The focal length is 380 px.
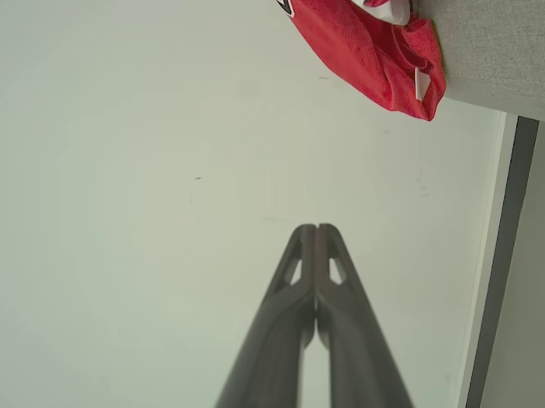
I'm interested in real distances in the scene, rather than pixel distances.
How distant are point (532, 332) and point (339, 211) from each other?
427mm

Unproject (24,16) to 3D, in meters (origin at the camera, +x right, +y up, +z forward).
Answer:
(-0.315, 0.240, 0.534)

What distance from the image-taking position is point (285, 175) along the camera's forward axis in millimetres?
610

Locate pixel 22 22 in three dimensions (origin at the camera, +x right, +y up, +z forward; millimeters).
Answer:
(-319, 233, 536)

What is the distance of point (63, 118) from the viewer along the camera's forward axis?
23.04 inches

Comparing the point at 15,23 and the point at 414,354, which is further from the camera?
the point at 414,354

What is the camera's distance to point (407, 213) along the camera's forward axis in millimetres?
627

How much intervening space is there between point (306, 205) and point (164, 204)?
22.7 centimetres

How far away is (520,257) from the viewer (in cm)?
63.3

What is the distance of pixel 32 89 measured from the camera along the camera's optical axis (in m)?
0.569

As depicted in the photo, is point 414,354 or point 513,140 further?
point 414,354

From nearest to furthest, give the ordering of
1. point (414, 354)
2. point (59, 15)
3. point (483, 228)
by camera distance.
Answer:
point (59, 15) → point (483, 228) → point (414, 354)

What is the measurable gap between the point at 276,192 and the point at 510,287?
1.629 feet

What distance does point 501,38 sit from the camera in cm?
20.1

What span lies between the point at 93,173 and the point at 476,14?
0.564 metres

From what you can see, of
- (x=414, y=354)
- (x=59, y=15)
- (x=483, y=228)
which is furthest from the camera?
(x=414, y=354)

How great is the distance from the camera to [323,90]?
1.830ft

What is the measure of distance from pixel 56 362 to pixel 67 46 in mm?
570

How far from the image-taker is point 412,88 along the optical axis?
11.12 inches

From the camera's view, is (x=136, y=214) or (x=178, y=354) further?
(x=178, y=354)

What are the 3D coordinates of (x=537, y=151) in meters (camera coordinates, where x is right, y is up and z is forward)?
(0.441, 0.091, 0.571)

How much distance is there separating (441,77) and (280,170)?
352mm

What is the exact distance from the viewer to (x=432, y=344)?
0.737 metres
